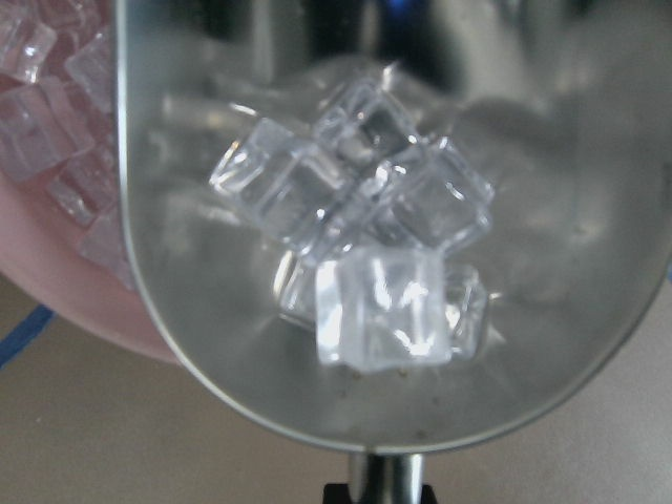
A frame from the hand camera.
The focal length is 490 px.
Question: Give the range difference of the spot at column 15, row 317 relative to the spot at column 362, row 373. (Unit: m) Round it. Return JSON.
Answer: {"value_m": 0.13}

Question: Please verify whether the lens is less than 0.062 m from the spot at column 544, row 221. Return JSON.
Answer: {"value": false}

Question: Which has the lower depth value, the spot at column 610, row 309 or the spot at column 20, row 226? Return JSON.
Answer: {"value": "spot at column 610, row 309"}

Question: How far is the spot at column 341, row 196 from where the picture was taken (m)? Round it. Return JSON.
Answer: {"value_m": 0.11}

